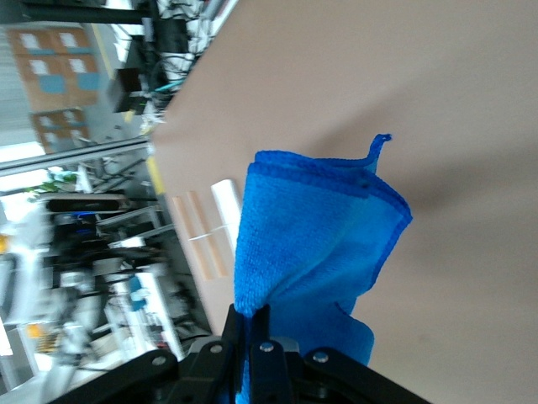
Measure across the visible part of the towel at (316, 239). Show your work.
Real size ≈ 8.1 cm
Edge pixels: (239, 228), (390, 251)
Apparent size = √((390 - 239)² + (251 - 228)²) = 153 px
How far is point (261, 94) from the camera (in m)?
0.673
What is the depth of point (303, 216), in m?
0.155
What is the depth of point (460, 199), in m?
0.412
